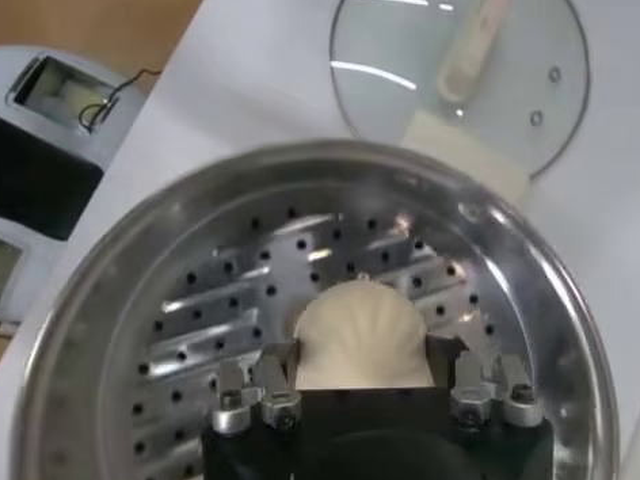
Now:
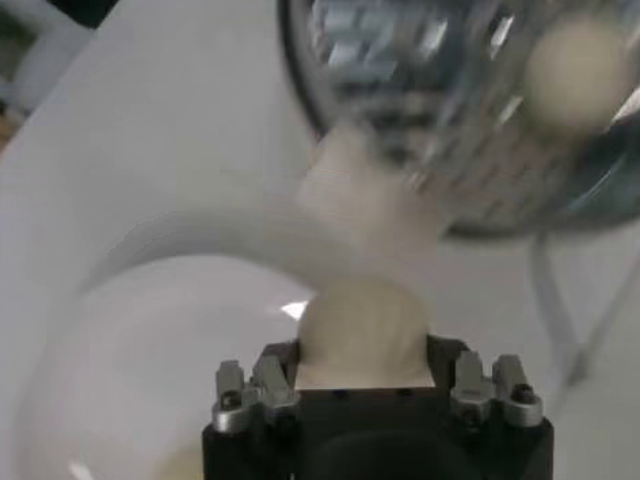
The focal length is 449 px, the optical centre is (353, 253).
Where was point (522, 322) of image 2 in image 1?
out of view
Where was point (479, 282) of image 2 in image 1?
out of view
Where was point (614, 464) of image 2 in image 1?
out of view
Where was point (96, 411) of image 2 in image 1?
out of view
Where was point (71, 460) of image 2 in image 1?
out of view
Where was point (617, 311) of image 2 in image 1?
out of view
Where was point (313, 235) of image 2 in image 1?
out of view
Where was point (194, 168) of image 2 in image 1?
out of view
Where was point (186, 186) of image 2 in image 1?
out of view
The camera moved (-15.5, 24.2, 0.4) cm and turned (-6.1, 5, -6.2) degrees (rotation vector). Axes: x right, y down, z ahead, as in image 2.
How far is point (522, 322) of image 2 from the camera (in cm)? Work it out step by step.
Same point in image 1: out of view, so can't triangulate
Depth ≈ 46.3 cm
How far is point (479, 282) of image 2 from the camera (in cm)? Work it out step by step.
Same point in image 1: out of view, so can't triangulate
Depth ≈ 45.3 cm
